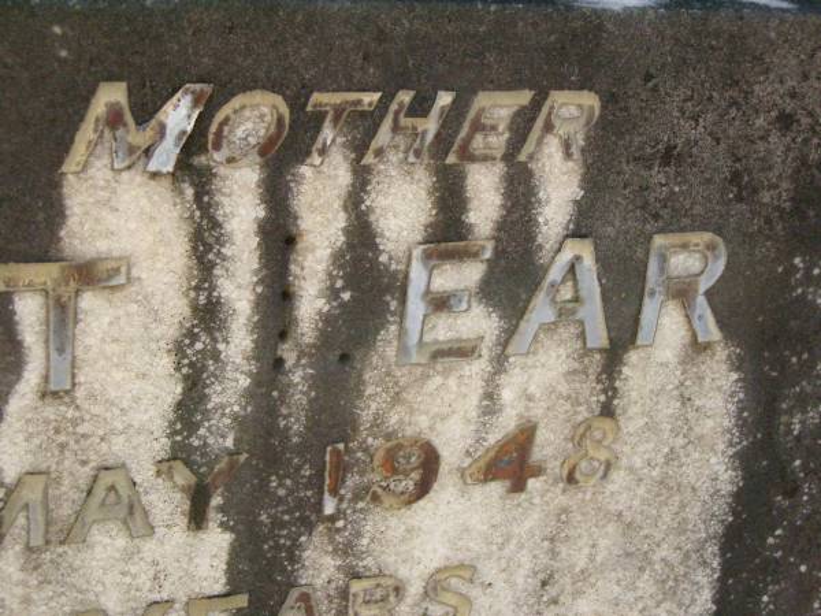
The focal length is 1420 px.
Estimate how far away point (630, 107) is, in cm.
43.8
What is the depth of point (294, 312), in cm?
43.5
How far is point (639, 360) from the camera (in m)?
0.476
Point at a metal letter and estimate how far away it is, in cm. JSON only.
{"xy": [133, 134], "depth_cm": 39.3}
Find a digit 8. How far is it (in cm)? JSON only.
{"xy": [591, 452], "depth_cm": 48.4}
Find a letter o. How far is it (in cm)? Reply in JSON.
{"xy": [229, 126], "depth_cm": 40.2}
